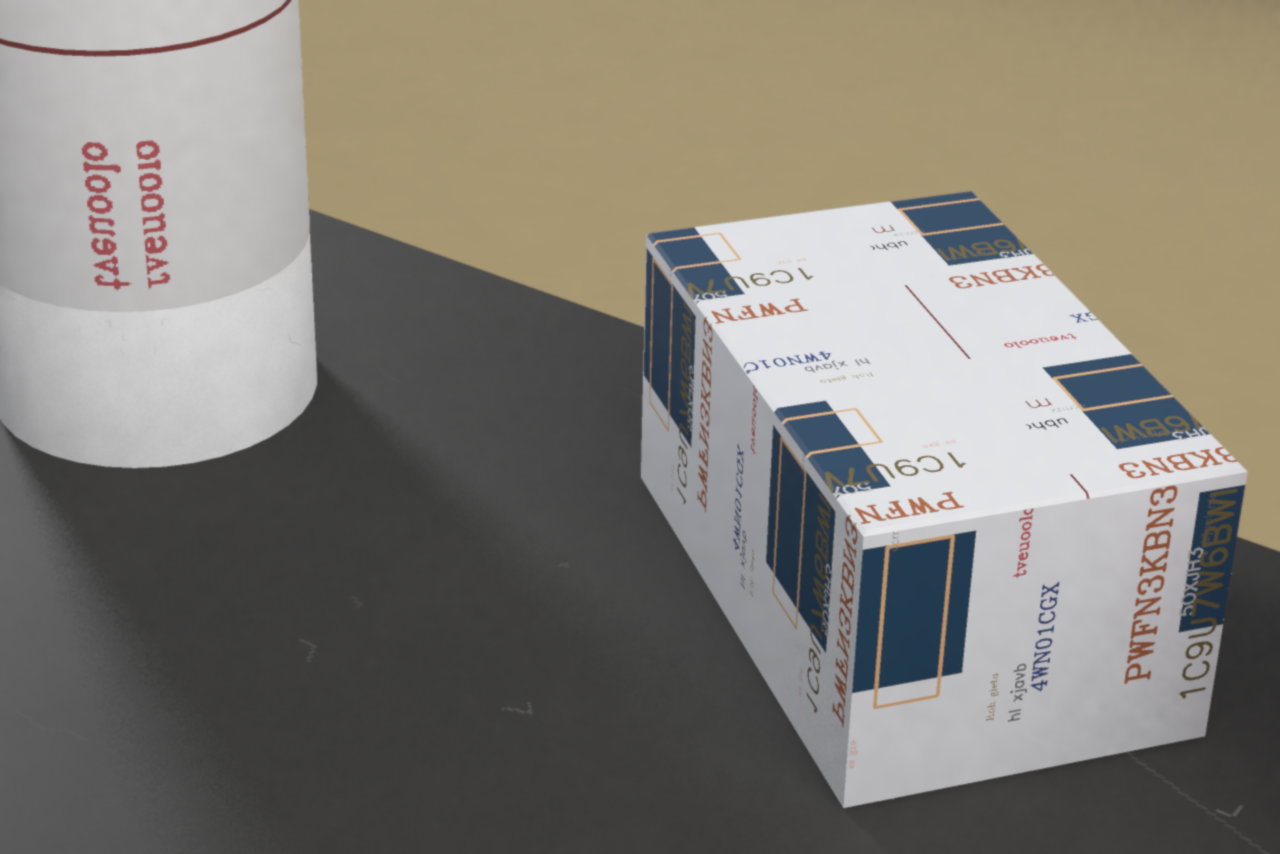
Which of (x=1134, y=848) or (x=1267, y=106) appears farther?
(x=1267, y=106)

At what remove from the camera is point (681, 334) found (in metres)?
0.55

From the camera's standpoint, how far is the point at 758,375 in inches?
20.12

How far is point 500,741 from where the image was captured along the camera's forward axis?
1.681 ft

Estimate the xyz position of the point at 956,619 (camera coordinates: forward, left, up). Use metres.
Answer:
(0.481, -0.058, -0.035)

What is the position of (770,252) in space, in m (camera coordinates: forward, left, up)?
(0.556, -0.028, 0.037)

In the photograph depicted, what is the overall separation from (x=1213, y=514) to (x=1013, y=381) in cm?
4.8

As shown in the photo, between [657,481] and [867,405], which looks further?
[657,481]

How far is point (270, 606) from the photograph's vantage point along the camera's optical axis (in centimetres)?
55.0

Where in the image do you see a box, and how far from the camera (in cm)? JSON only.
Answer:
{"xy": [933, 494], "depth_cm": 47.5}

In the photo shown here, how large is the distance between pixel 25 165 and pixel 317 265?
0.13 meters

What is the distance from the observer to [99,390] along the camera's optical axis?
0.59 meters

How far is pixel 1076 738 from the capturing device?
0.51 meters

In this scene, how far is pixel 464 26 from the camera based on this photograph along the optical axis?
3151 millimetres

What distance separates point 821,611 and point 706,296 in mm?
80

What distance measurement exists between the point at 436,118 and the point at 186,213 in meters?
2.38

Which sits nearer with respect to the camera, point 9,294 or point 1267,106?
point 9,294

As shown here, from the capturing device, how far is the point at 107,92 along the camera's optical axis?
1.800ft
